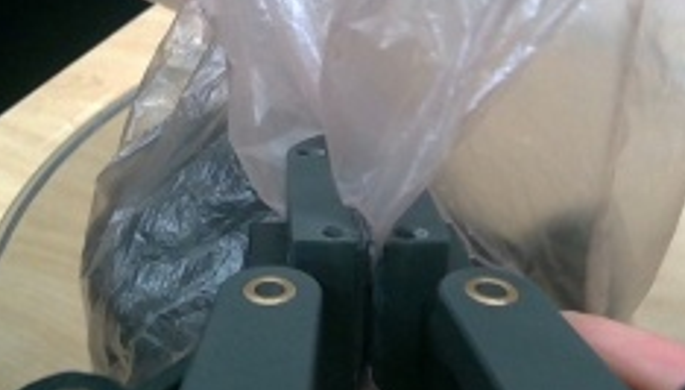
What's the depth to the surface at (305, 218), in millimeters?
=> 84 millimeters from the camera.
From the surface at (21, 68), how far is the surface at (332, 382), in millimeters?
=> About 1269 millimeters.
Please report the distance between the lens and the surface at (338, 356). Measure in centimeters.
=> It's 8.3 centimeters away.
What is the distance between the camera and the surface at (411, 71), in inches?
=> Estimated at 3.7 inches.
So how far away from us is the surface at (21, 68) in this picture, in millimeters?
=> Approximately 1163 millimeters.
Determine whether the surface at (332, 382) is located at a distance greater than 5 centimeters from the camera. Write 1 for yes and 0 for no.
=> 1
